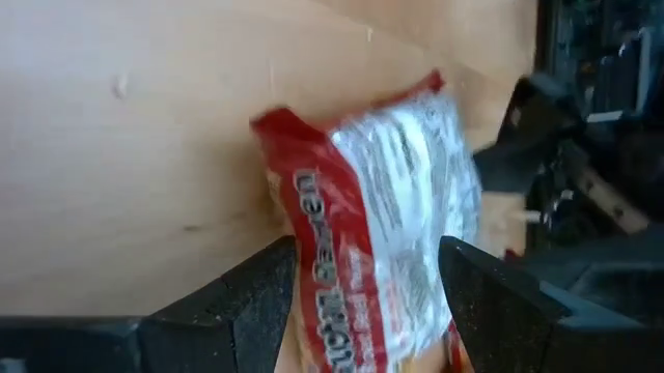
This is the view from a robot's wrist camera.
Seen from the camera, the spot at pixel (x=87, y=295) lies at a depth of 7.5 centimeters.
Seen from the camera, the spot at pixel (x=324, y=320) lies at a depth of 11.0 centimeters.
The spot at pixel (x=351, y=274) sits 10.8 centimeters from the camera.
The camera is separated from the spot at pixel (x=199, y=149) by 9.4 centimeters.
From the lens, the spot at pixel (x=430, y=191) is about 13.7 centimeters away.
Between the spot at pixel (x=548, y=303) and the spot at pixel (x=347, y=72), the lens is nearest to the spot at pixel (x=548, y=303).
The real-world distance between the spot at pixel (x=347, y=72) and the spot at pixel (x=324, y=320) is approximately 10.0 centimeters.
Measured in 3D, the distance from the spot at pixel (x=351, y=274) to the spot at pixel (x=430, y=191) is 5.2 centimeters.
